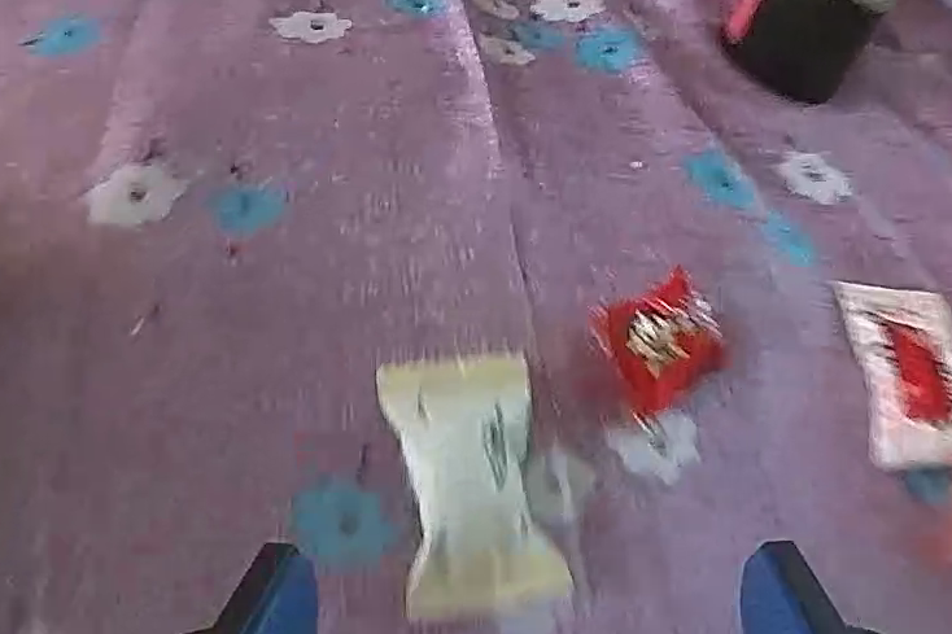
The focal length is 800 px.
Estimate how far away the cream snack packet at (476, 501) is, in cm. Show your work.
Real size ≈ 6.0 cm
Endpoints: (458, 355), (492, 619)
Size in the image = √((492 − 458)² + (619 − 355)²) = 266 px
Depth = focal length × real size / size in the image = 800 × 6.0 / 266 = 18.0 cm
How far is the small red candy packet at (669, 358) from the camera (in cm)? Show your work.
Real size ≈ 2.8 cm
Endpoints: (637, 296), (687, 393)
Size in the image = √((687 − 637)² + (393 − 296)²) = 109 px
Depth = focal length × real size / size in the image = 800 × 2.8 / 109 = 20.6 cm
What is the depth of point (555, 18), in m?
0.288
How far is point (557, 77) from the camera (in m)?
0.264
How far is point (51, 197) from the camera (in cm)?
18.7
